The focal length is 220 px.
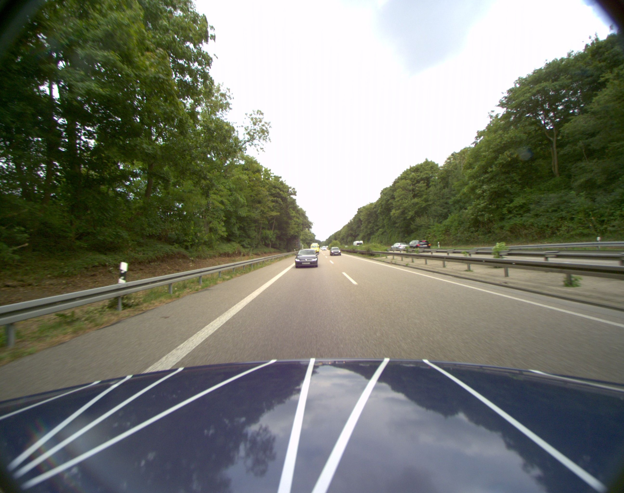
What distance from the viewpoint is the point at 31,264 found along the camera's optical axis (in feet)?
25.1

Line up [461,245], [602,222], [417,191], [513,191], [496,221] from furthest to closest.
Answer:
[417,191] → [461,245] → [496,221] → [513,191] → [602,222]

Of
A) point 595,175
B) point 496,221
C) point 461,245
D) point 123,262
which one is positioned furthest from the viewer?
point 461,245

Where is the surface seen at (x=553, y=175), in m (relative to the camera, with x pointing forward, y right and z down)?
(29.55, 32.37, -9.84)

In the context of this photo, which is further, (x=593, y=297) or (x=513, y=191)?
(x=513, y=191)

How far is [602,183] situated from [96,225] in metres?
38.7

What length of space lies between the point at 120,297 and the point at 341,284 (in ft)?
24.1

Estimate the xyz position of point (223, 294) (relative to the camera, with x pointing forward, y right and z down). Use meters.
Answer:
(8.17, -3.35, 1.69)

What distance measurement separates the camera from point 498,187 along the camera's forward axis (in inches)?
1078

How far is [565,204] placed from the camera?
21.2 meters

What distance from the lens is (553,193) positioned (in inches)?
992

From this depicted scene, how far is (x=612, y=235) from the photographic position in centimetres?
1776

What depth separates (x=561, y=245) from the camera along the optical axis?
1832cm

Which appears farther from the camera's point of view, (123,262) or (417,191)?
(417,191)

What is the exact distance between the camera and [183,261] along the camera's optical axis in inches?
597

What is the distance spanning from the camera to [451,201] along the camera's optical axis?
43350 millimetres

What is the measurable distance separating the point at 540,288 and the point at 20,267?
17031 mm

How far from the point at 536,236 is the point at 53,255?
38.1m

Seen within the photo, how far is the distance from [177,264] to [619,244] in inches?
1152

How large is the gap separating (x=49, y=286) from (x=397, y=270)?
1513 centimetres

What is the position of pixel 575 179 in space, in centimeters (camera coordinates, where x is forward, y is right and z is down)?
(2256, 2698, -711)

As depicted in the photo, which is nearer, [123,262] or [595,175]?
[123,262]

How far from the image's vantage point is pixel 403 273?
1224 centimetres
